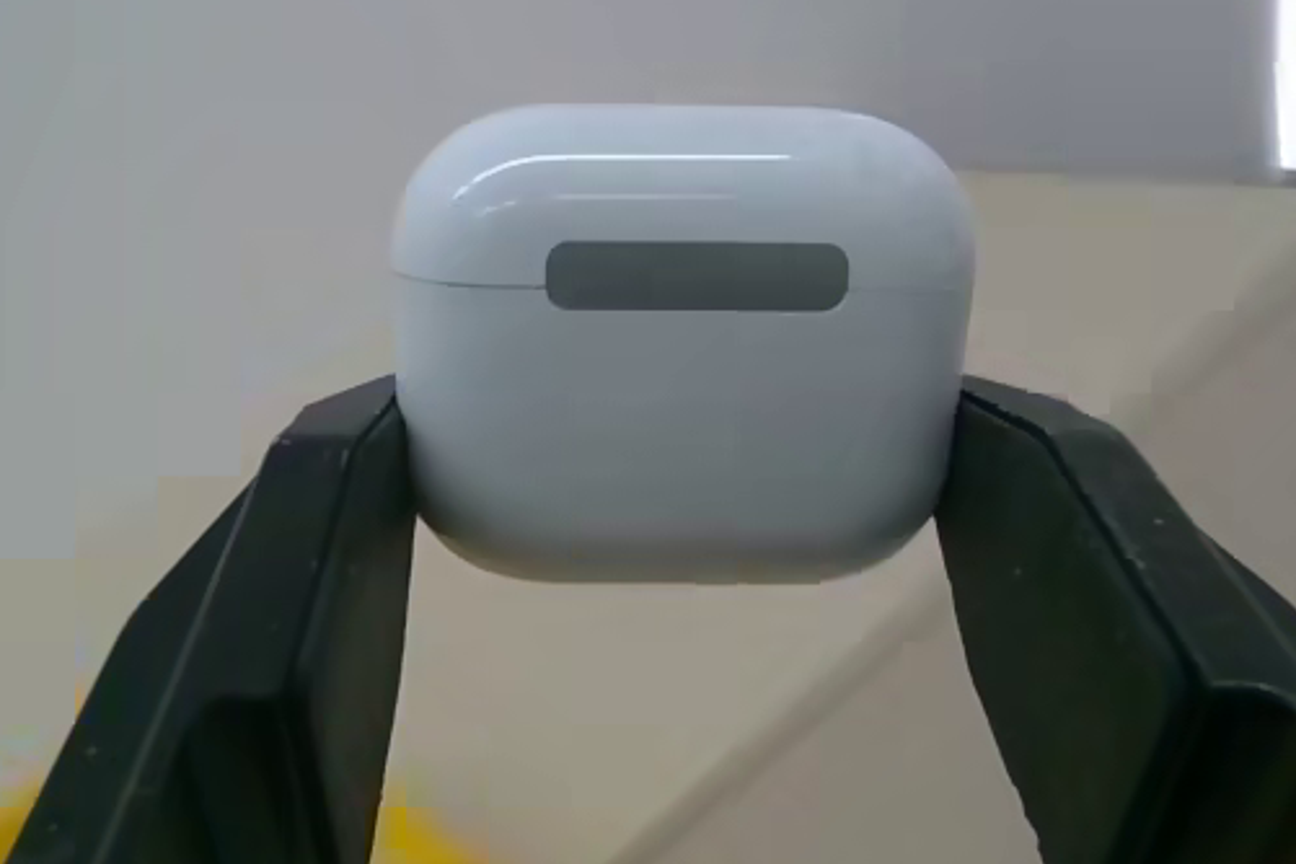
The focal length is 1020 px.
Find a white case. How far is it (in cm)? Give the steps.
Position in the image: (684, 319)
Opposite edges: (399, 344), (963, 344)
Apparent size = 963 - 399 = 564 px
True size ≈ 4.8 cm
Depth = focal length × true size / apparent size = 1020 × 4.8 / 564 = 8.7 cm
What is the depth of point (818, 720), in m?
0.311
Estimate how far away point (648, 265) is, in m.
0.084
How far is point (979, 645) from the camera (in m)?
0.085
